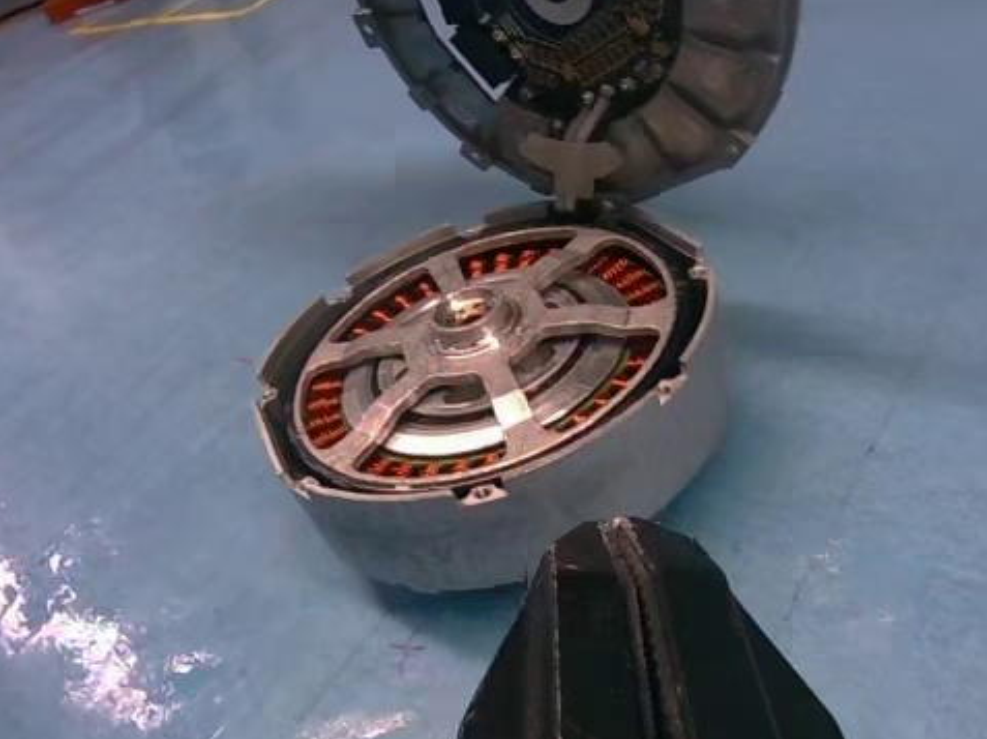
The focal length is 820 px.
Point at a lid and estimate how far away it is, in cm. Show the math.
Pixel: (621, 77)
Edge pixels: (408, 82), (781, 82)
Span in the image = 781 - 408 = 373 px
True span ≈ 8.0 cm
Depth = focal length · true span / span in the image = 820 · 8.0 / 373 = 17.6 cm
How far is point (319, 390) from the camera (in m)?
0.17
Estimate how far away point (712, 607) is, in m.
0.08
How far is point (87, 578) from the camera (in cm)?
20.2
